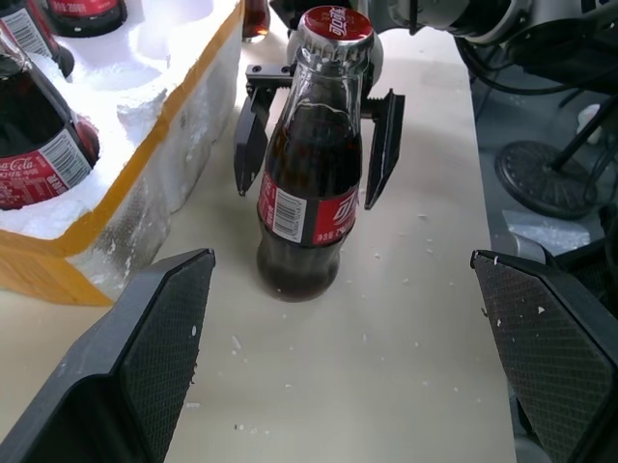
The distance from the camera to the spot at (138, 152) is 19cm.
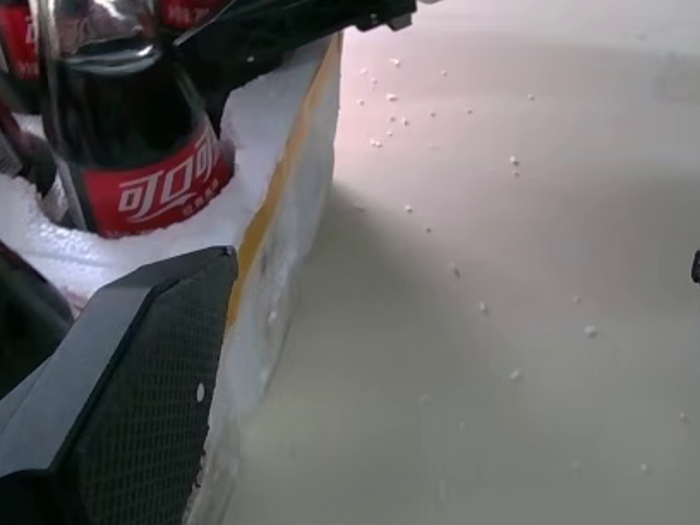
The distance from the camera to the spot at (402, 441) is 26cm.
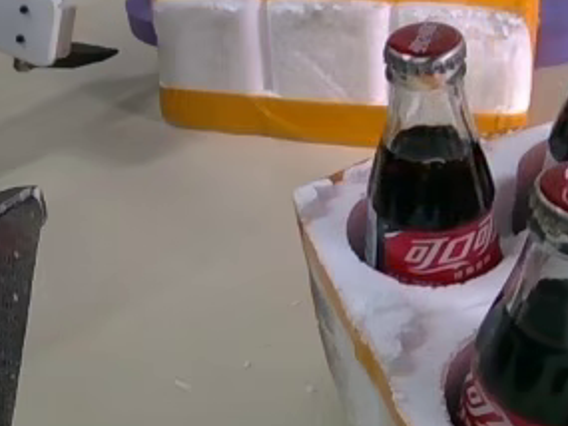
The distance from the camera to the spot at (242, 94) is 53cm.
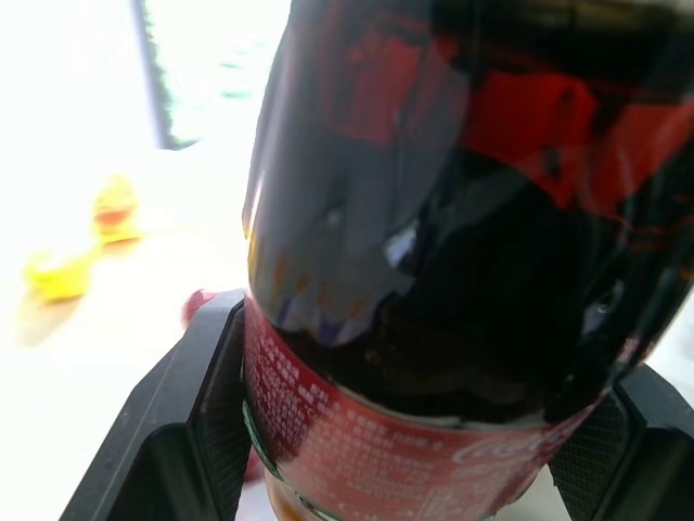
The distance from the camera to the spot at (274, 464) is 7cm.
